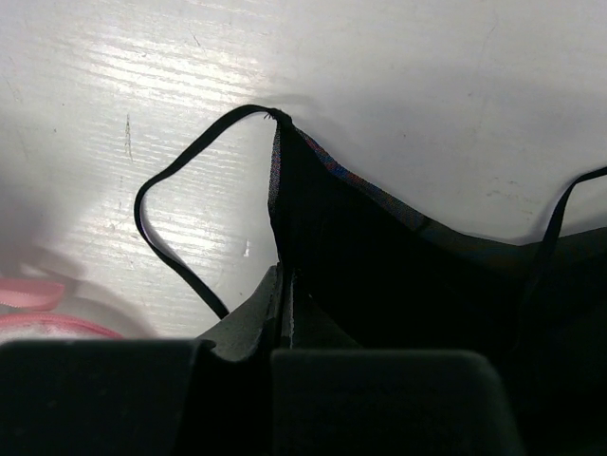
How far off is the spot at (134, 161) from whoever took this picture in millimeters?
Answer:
158 millimetres
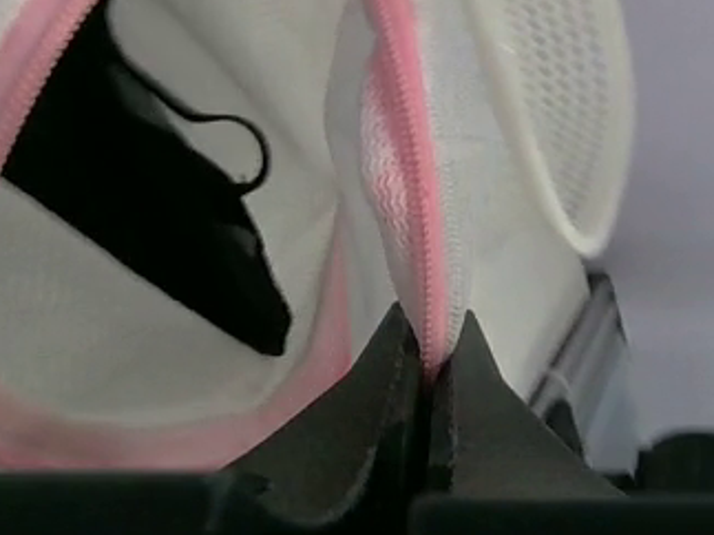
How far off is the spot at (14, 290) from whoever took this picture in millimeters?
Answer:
259 millimetres
